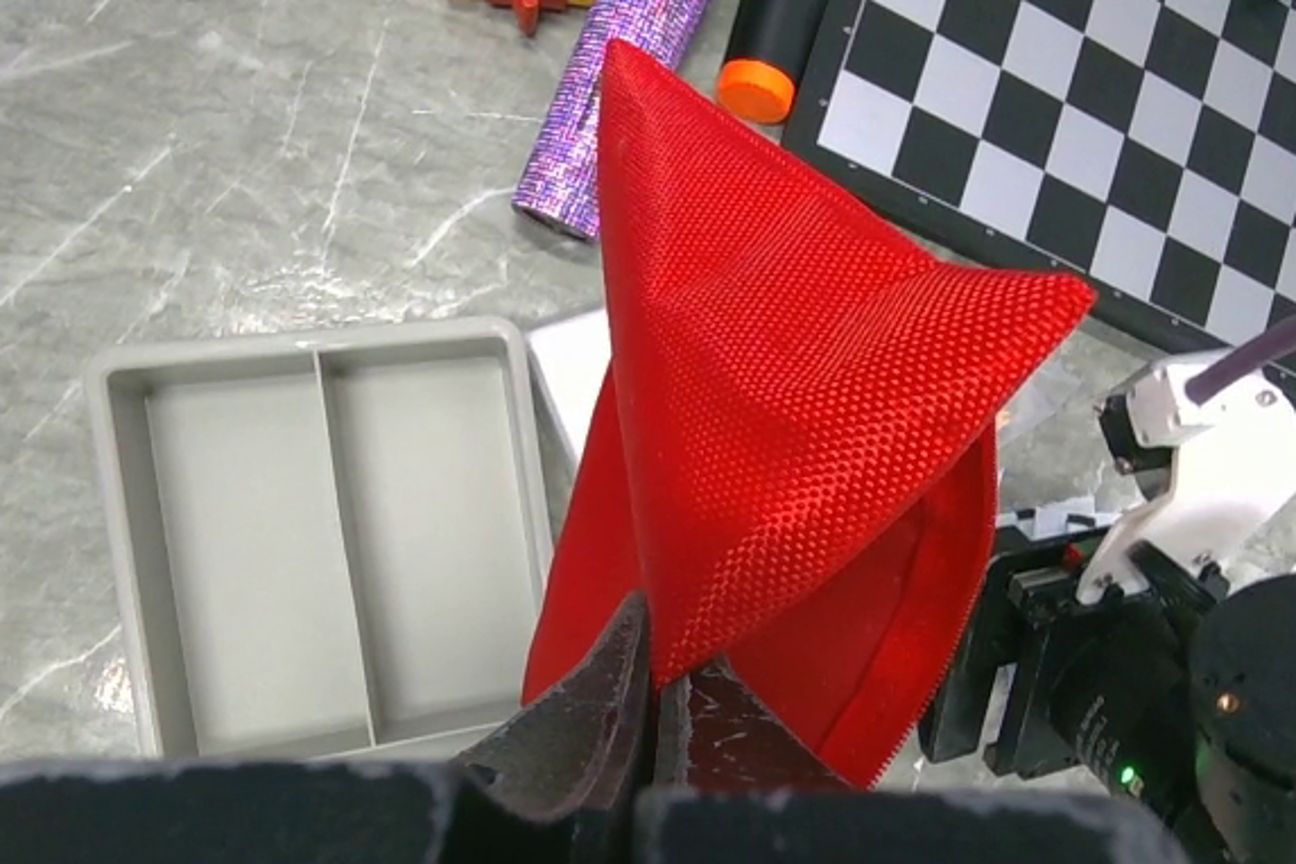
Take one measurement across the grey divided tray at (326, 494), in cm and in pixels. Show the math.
Real span ~ 14.2 cm
Opposite edges: (115, 565), (547, 530)
Span in the image = sqrt((547 - 115)**2 + (565 - 530)**2) = 433 px
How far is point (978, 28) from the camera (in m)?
0.396
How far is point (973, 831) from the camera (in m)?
0.033
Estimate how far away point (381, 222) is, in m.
0.344
